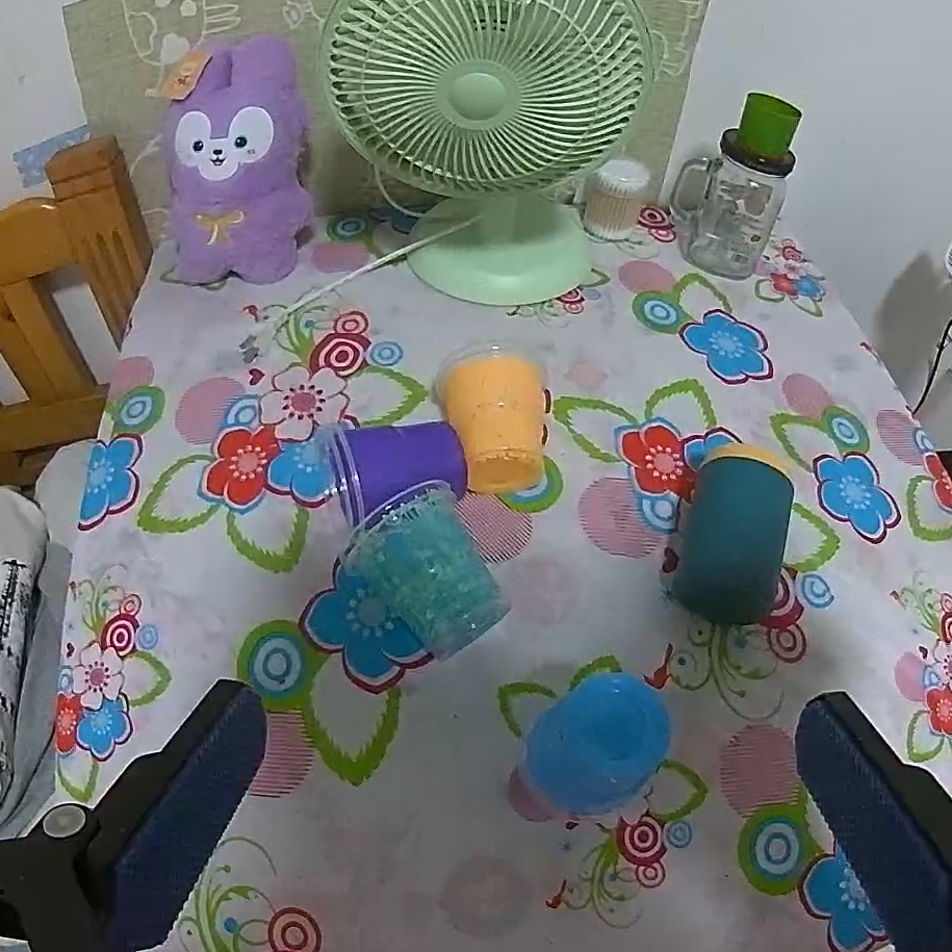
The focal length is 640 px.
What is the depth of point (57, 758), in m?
0.294
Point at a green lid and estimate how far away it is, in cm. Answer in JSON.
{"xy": [767, 126], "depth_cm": 46.4}
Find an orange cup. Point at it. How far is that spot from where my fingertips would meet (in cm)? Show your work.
Where the fingertips would meet: pixel (525, 669), depth ≈ 13.1 cm
Orange cup: pixel (490, 420), depth ≈ 39.5 cm
Ahead = object depth - fingertip depth = 39.5 - 13.1 = 26.4 cm
Right of the fingertips ≈ -2.2 cm
Down from the fingertips ≈ -8.6 cm
Total distance = sqrt(ahead^2 + right^2 + down^2) = sqrt(26.4^2 + (-2.2)^2 + (-8.6)^2) = 27.9 cm
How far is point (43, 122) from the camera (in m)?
0.397
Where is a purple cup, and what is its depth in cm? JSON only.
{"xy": [405, 465], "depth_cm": 36.5}
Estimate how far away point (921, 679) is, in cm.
38.3
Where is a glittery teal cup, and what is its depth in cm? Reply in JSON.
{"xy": [420, 582], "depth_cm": 33.1}
